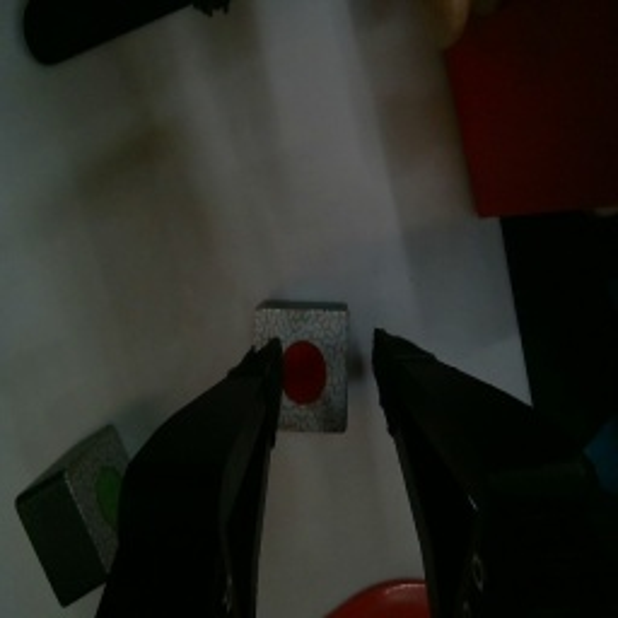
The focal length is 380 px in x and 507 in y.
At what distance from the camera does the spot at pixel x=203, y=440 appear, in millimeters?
I'd estimate 81 millimeters.
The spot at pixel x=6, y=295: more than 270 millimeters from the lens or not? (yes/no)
No.
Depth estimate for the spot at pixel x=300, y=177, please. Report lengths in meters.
Around 0.157 meters.
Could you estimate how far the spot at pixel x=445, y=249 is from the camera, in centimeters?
Approximately 16.2 centimeters.
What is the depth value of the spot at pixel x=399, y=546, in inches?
It's about 7.0 inches away.
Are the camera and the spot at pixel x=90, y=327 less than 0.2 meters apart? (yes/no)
Yes.
